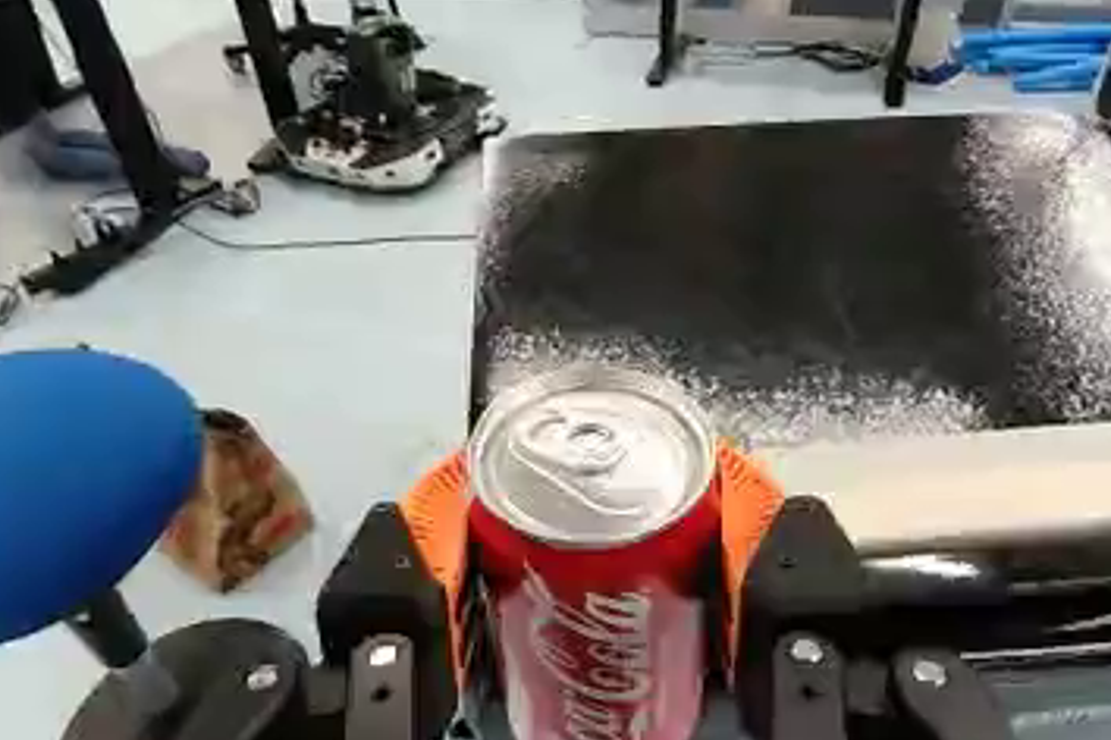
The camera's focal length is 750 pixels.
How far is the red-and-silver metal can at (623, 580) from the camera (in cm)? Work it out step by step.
Real size ≈ 4.7 cm
Endpoints: (484, 580), (701, 580)
Size in the image = 701 - 484 = 217 px
Depth = focal length * real size / size in the image = 750 * 4.7 / 217 = 16.2 cm
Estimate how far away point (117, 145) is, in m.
1.858
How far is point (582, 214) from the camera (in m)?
0.472
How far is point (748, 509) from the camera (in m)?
0.162
